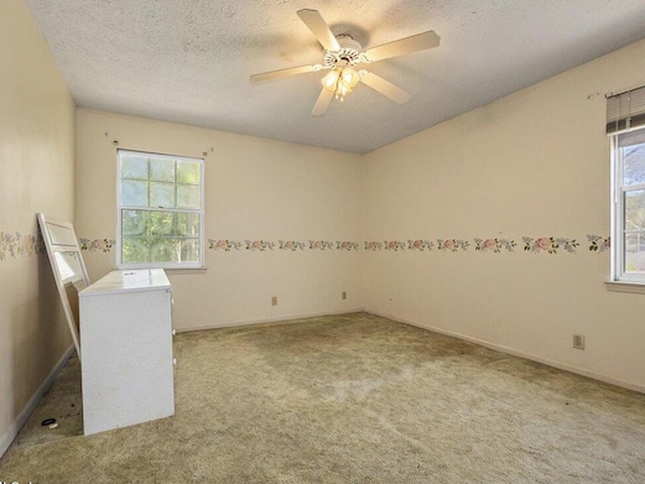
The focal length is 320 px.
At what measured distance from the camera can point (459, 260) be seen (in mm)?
3492

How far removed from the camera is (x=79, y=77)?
2.57 meters

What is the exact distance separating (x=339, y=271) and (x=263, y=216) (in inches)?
56.4

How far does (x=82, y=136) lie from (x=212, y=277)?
1.99 m

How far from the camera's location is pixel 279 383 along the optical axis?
7.58ft

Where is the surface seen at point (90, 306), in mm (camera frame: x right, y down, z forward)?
(-1244, 346, 1636)

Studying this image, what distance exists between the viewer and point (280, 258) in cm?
425

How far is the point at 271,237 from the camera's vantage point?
4.19 metres

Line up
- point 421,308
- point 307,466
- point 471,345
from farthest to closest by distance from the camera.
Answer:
point 421,308
point 471,345
point 307,466

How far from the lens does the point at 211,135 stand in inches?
149

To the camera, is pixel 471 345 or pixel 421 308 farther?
pixel 421 308

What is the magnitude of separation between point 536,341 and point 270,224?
10.1ft

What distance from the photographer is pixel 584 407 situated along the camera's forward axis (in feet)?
6.69

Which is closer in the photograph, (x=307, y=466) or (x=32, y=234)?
(x=307, y=466)

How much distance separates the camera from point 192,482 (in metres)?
1.31

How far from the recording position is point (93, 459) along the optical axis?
56.6 inches

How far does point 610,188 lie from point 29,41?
3987 millimetres

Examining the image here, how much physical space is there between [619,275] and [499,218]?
96cm

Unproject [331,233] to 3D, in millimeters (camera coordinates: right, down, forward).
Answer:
(114, -124, 4682)

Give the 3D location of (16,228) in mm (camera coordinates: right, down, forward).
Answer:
(-1686, -74, 1666)

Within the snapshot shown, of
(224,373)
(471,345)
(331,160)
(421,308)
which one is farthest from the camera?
(331,160)

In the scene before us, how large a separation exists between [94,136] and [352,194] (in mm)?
3292

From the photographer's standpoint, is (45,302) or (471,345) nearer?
(45,302)
